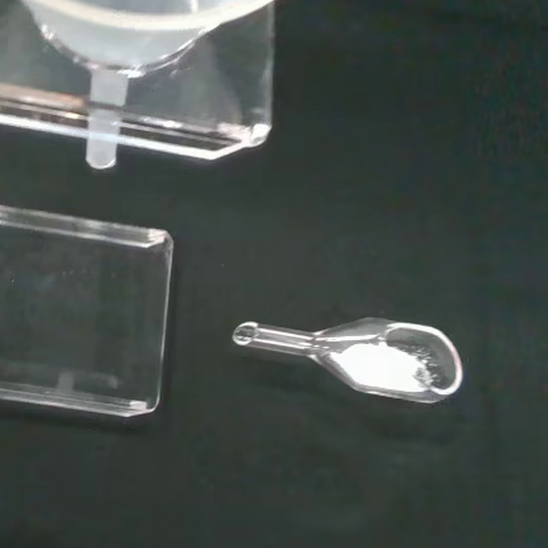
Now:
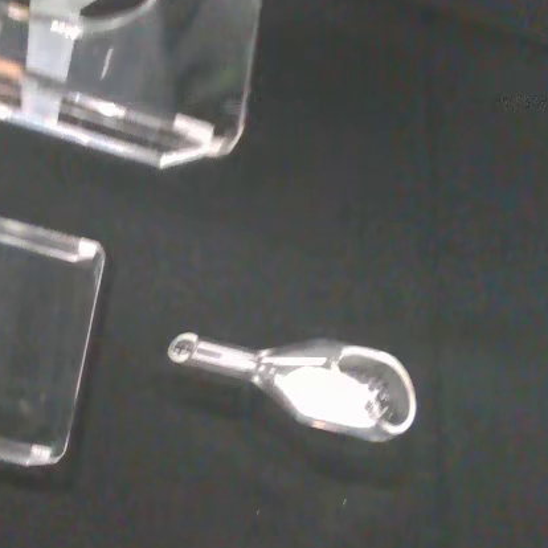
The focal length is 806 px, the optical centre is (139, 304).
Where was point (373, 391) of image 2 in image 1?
[422, 360]
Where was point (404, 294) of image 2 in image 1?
[451, 273]
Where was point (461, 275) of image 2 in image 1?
[506, 254]
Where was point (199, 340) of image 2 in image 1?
[259, 326]
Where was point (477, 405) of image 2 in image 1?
[523, 371]
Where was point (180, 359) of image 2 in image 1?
[244, 342]
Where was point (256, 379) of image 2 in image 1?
[313, 356]
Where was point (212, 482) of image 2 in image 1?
[279, 443]
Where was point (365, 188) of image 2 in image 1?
[412, 179]
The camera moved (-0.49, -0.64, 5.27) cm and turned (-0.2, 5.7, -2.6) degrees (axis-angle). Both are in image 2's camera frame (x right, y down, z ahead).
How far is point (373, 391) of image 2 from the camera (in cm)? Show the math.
In image 1: (422, 360)
Lens distortion: small
Without the rotation = (422, 360) rotated by (0.2, -5.7, 2.6) degrees = (332, 366)
Disparity in x = 332 − 373 = -41 px
Pixels from centre = 332 − 139 = 193 px
Depth = (focal length × move right − pixels from centre × move ahead) / disparity = (806 × (-0.49) − 193 × 5.27) / (-41) = (-394.94 − 1017.11) / (-41) = -1412.05 / (-41) = 34.4 cm
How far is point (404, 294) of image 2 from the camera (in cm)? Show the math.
In image 1: (451, 273)
Lens distortion: small
Without the rotation = (451, 273) rotated by (0.2, -5.7, 2.6) degrees = (363, 283)
Disparity in x = 363 − 404 = -41 px
Pixels from centre = 363 − 139 = 224 px
Depth = (focal length × move right − pixels from centre × move ahead) / disparity = (806 × (-0.49) − 224 × 5.27) / (-41) = (-394.94 − 1180.48) / (-41) = -1575.42 / (-41) = 38.4 cm
